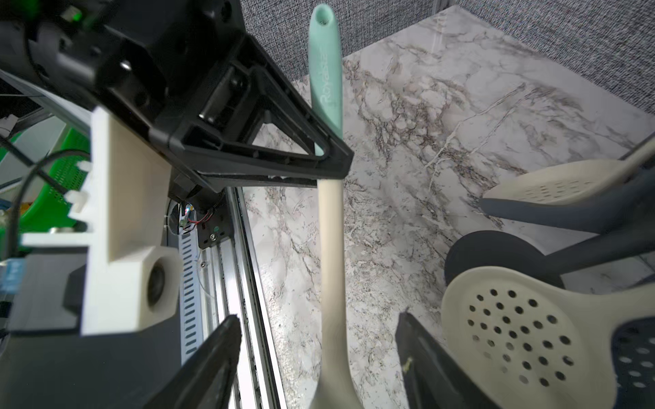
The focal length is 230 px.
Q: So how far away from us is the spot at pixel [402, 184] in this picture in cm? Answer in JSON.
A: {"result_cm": 43.4}
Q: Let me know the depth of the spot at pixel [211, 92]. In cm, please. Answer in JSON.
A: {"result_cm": 10.6}
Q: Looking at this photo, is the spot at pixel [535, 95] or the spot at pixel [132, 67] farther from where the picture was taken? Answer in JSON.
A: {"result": "spot at pixel [535, 95]"}
